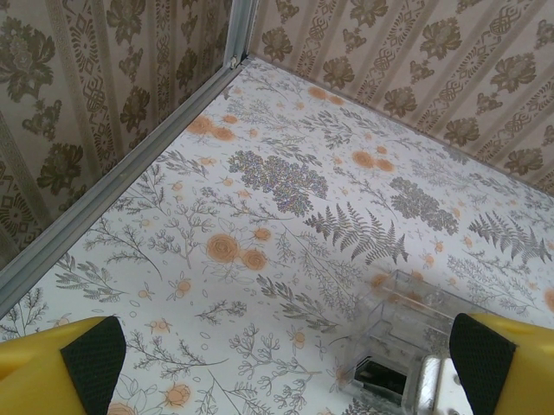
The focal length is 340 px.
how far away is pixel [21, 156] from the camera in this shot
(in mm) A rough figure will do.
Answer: Maybe 328 mm.
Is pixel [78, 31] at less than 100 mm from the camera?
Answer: No.
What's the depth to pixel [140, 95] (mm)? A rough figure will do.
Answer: Maybe 481 mm.
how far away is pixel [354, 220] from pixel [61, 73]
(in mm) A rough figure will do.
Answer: Roughly 394 mm.
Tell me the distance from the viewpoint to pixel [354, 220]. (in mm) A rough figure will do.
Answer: Maybe 493 mm.
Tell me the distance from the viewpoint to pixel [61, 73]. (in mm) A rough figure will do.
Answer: Roughly 331 mm.
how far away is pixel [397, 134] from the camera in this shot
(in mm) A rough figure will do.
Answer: Around 658 mm.
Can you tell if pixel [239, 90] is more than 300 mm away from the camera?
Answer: Yes.
